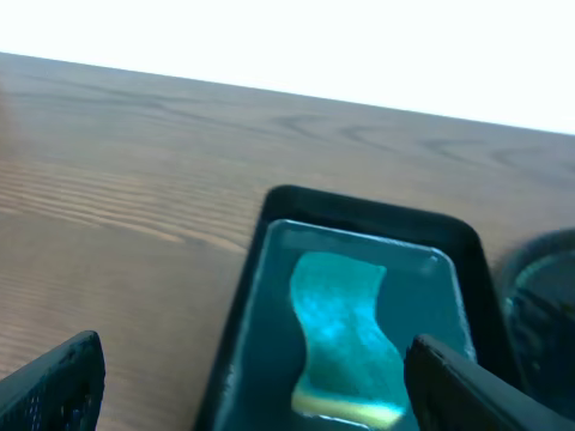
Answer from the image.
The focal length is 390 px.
please estimate depth for pixel (x=500, y=396)
Give it in cm. Format: JSON
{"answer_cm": 6.7}

Tell me the distance between pixel (x=500, y=396) and pixel (x=361, y=115). Give it in cm. Format: JSON
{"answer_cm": 53.3}

Estimate the true distance between pixel (x=150, y=113) and pixel (x=60, y=369). Give it in cm. Format: JSON
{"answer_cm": 48.3}

